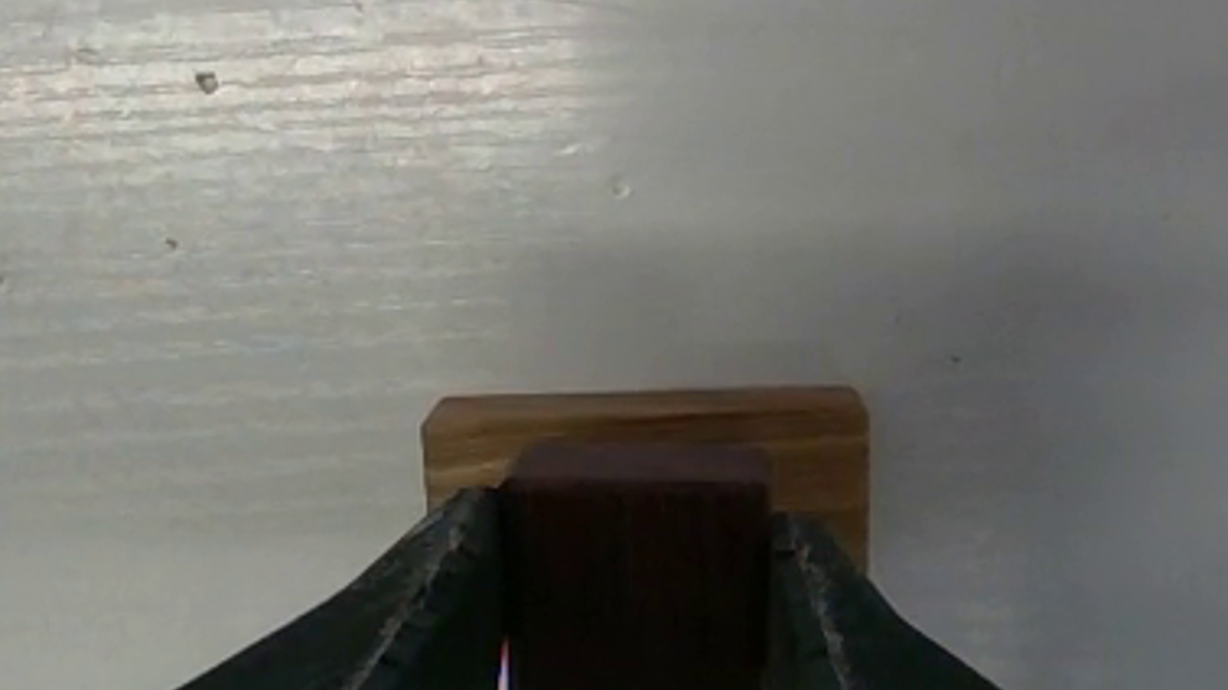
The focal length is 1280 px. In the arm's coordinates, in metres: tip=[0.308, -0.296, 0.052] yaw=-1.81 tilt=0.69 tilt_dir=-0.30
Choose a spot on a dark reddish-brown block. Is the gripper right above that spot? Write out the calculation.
Dark reddish-brown block: pixel (633, 541)
Where the gripper would land: (635, 535)
Offset right in the picture ≈ 0.001 m
Offset up in the picture ≈ 0.001 m
Picture right, in the arm's axes = (cos(yaw), sin(yaw)) = (cos(-1.81), sin(-1.81)) = (-0.237, -0.972)
Picture up, in the arm's axes = (-sin(yaw), cos(yaw)) = (0.972, -0.237)
Move = offset right × picture right + offset up × picture up = 0.001 × (-0.237, -0.972) + 0.001 × (0.972, -0.237) = (0.001, -0.001) m
Goal = tip + move = (0.308, -0.296) + (0.001, -0.001) = (0.309, -0.297) m
Distance to move = √(0.001² + (-0.001)²) = 0.001 m
Lined up (within 0.02 m)? 0.001 < 0.02, so yes
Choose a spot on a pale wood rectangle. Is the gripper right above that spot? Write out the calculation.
Pale wood rectangle: pixel (806, 427)
Where the gripper would land: (635, 535)
Offset right in the picture ≈ 0.024 m
Offset up in the picture ≈ 0.008 m
Picture right, in the arm's axes = (cos(yaw), sin(yaw)) = (cos(-1.81), sin(-1.81)) = (-0.237, -0.972)
Picture up, in the arm's axes = (-sin(yaw), cos(yaw)) = (0.972, -0.237)
Move = offset right × picture right + offset up × picture up = 0.024 × (-0.237, -0.972) + 0.008 × (0.972, -0.237) = (0.002, -0.025) m
Goal = tip + move = (0.308, -0.296) + (0.002, -0.025) = (0.310, -0.321) m
Distance to move = √(0.002² + (-0.025)²) = 0.025 m
Lined up (within 0.02 m)? 0.025 ≥ 0.02, so no
